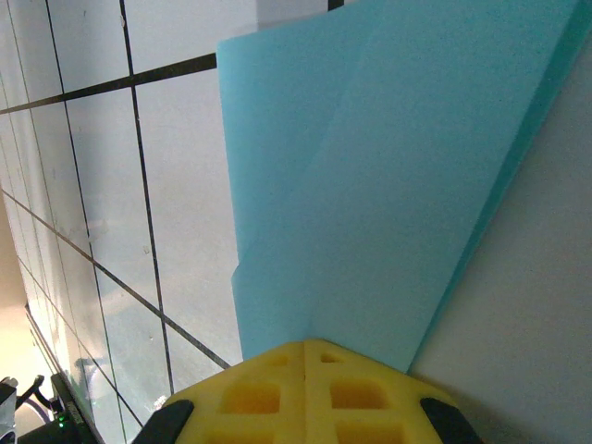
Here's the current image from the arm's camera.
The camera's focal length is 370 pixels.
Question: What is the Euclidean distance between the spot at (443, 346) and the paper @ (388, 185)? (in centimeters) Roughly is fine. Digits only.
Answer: 3

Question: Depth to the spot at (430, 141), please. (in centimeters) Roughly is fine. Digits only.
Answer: 6

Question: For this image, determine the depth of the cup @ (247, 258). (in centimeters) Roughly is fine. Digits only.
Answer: no cup in this image

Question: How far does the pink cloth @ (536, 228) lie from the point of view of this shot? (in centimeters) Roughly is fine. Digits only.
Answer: not visible

